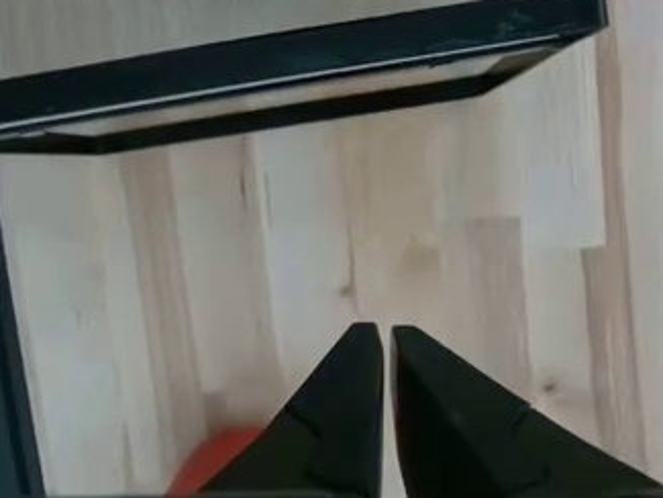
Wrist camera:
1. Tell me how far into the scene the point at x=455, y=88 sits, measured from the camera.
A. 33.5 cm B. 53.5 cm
A
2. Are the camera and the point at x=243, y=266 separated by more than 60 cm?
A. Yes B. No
B
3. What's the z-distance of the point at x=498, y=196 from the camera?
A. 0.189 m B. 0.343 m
B
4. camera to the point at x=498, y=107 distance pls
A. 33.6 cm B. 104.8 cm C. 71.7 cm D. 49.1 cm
A
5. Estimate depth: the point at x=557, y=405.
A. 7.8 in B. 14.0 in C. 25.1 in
B
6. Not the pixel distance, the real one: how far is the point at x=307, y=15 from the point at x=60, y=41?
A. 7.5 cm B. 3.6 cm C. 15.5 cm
A
